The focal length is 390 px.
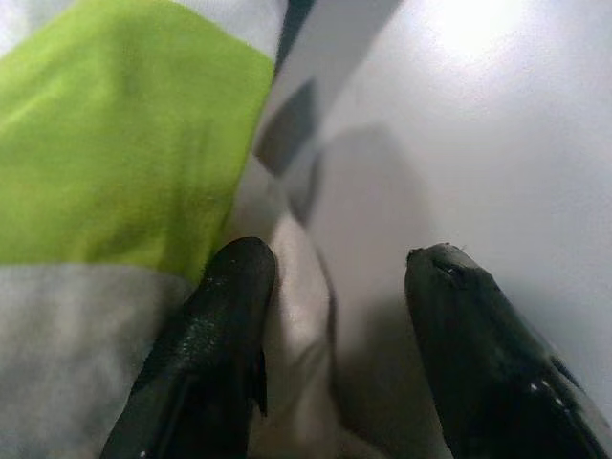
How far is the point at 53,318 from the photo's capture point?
65mm

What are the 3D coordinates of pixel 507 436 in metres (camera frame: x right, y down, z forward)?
(0.032, 0.033, 0.062)

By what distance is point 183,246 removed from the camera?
0.08 m

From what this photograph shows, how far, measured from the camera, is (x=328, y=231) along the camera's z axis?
0.13m

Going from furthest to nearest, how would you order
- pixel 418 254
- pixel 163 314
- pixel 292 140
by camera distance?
pixel 292 140
pixel 418 254
pixel 163 314

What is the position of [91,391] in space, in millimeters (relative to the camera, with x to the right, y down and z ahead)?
(-36, 26, 65)

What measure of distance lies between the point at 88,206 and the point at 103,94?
24 millimetres

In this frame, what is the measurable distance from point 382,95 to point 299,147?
3.6 cm

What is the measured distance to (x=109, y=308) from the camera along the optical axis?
6.8 centimetres

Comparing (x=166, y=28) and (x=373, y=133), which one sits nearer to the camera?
(x=166, y=28)

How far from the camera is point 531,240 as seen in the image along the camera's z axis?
0.269 ft

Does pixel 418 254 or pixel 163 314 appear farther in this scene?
pixel 418 254

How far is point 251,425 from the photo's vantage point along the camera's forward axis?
83 millimetres

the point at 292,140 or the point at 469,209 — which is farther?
the point at 292,140

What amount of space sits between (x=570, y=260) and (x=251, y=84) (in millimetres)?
80

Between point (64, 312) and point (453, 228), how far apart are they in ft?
0.28

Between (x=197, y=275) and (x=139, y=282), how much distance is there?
0.01 m

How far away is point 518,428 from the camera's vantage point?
0.06 metres

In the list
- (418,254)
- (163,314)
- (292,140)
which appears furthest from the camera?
(292,140)

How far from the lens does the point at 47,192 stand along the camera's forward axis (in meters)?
0.07

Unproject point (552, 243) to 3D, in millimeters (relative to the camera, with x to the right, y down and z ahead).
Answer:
(50, 2, 80)

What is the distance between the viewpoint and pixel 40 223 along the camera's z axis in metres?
0.06

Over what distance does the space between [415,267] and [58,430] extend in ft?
0.26
